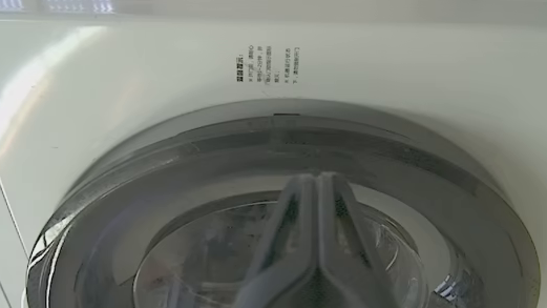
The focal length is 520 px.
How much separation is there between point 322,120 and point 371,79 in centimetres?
4.5

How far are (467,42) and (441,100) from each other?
0.047 meters

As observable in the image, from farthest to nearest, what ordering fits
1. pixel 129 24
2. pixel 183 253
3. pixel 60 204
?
pixel 183 253, pixel 60 204, pixel 129 24

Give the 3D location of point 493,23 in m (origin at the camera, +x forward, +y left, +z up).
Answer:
(0.324, -0.146, 0.086)

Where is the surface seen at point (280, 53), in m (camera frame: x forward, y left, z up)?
(0.339, -0.006, 0.068)

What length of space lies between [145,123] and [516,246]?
0.296 m

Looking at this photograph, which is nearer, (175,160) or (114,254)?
(175,160)

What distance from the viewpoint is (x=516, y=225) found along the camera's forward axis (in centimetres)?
37.9

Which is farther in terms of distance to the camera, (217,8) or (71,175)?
(71,175)

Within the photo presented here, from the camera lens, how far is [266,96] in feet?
1.183

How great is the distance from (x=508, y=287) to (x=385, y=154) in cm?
18.4

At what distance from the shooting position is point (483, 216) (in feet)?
1.207

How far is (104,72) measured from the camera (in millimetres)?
352

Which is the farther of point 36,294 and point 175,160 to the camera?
point 36,294

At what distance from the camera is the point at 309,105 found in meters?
0.355

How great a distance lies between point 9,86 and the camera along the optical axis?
0.364m

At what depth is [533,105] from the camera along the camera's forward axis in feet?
1.180

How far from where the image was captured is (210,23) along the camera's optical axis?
0.328m

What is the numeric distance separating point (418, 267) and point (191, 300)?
0.231 m

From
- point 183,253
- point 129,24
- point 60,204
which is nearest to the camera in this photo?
point 129,24

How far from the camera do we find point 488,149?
0.387 m

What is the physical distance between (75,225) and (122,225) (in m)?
0.034

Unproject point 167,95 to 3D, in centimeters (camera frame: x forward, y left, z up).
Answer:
(36.3, 7.4, 4.2)
